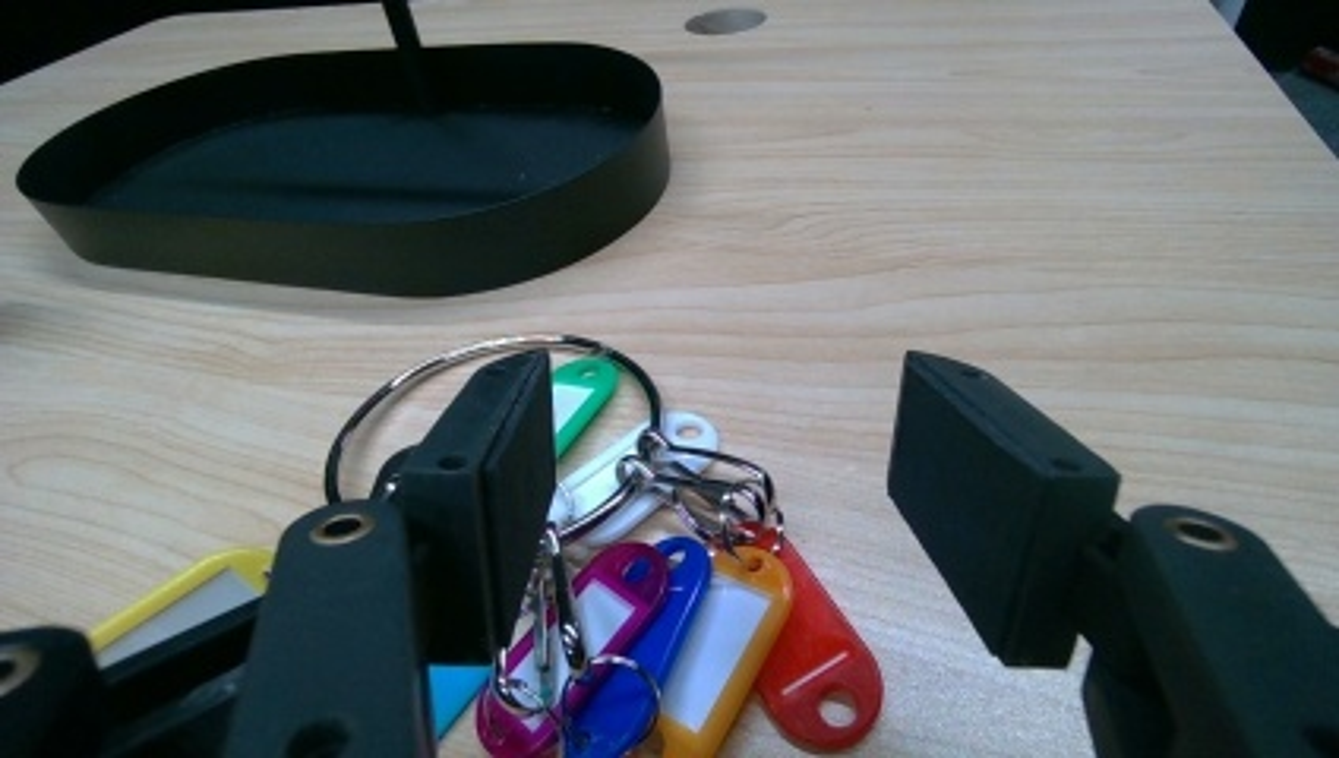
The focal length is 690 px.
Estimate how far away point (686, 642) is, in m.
0.127
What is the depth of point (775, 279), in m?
0.221
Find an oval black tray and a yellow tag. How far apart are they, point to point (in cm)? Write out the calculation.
Oval black tray: at (273, 172), depth ~ 33.0 cm
Yellow tag: at (746, 604), depth ~ 13.0 cm
Difference in the image plane ~ 25.0 cm
Depth difference = 33.0 - 13.0 = 20.0 cm
Total distance = sqrt(difference in the image plane**2 + depth difference**2) = sqrt(25.0**2 + 20.0**2) = 32.0 cm
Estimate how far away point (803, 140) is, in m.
0.288
